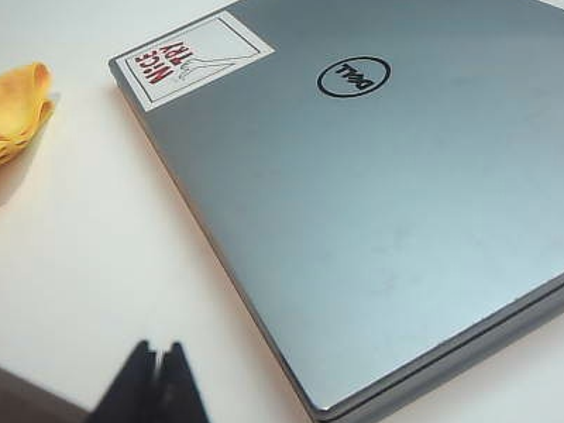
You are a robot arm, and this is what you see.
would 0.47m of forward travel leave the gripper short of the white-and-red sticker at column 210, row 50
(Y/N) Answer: N
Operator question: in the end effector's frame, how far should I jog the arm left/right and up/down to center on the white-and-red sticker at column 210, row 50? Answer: left by 0.005m, then down by 0.105m
